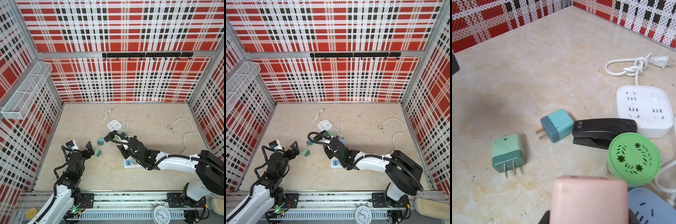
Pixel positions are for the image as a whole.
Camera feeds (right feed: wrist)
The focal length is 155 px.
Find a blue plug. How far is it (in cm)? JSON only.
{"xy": [556, 125], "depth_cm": 25.5}
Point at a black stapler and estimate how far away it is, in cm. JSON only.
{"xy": [603, 130], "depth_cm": 23.2}
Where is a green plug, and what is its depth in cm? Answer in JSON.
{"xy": [508, 153], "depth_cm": 22.7}
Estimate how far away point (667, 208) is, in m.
0.191
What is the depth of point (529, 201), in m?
0.218
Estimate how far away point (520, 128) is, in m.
0.284
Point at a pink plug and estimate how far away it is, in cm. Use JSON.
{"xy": [589, 208], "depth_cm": 7.8}
